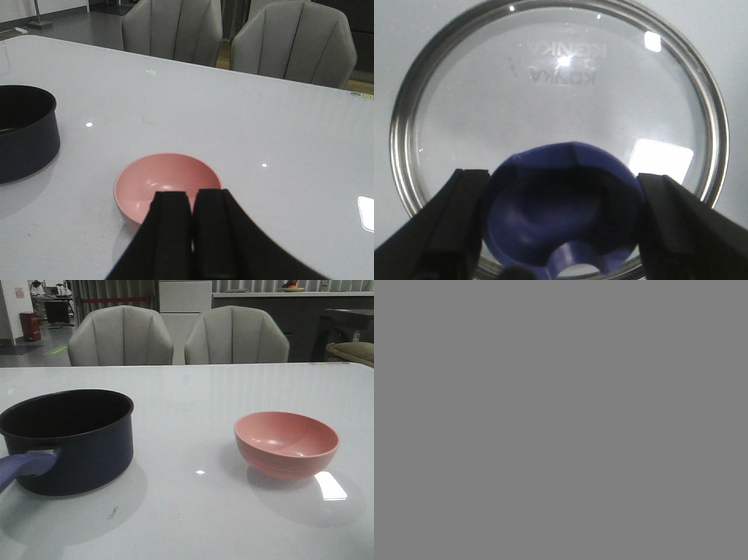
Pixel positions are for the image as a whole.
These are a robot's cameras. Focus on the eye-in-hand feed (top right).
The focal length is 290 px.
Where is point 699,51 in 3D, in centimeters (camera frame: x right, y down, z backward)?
(7.0, -3.8, -14.7)

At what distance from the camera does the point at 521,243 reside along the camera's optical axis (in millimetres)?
97

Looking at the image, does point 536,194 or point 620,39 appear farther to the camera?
point 620,39

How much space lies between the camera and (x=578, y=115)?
15.5 cm

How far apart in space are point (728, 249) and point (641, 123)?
0.305ft

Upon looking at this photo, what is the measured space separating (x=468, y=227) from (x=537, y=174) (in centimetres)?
2.6

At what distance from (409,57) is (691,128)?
0.153m

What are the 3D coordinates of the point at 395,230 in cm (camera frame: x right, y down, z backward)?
(-9.9, 6.2, -17.2)

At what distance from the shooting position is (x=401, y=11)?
141 millimetres

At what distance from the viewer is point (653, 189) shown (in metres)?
0.100

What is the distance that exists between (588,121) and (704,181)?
0.241ft

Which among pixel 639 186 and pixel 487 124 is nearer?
pixel 639 186

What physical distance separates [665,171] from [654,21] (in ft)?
0.268

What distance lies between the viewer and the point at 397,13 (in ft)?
0.464

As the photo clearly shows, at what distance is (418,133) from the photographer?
0.517ft

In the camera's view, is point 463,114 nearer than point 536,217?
No

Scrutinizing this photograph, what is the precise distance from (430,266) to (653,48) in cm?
13.2

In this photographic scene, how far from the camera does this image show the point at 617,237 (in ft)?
0.318

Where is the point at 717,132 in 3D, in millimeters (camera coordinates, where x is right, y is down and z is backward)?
(83, 3, -154)

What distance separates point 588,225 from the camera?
97 millimetres

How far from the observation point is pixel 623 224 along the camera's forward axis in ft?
0.315
